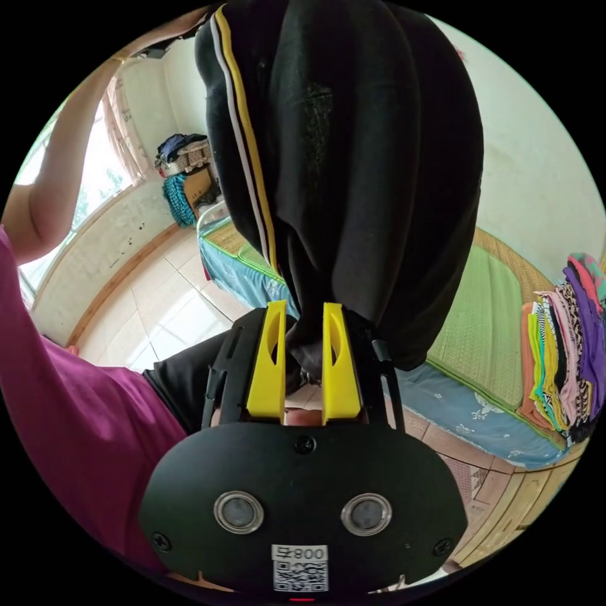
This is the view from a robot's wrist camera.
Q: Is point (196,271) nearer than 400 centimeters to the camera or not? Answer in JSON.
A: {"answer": true}
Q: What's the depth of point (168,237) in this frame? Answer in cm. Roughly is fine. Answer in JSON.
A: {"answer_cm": 227}
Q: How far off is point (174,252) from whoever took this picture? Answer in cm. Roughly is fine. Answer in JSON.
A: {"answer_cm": 203}
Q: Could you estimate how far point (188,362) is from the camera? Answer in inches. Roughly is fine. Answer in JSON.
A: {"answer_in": 12}
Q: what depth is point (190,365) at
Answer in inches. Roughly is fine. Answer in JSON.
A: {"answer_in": 12}
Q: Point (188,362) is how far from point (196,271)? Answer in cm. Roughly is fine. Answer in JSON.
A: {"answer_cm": 181}
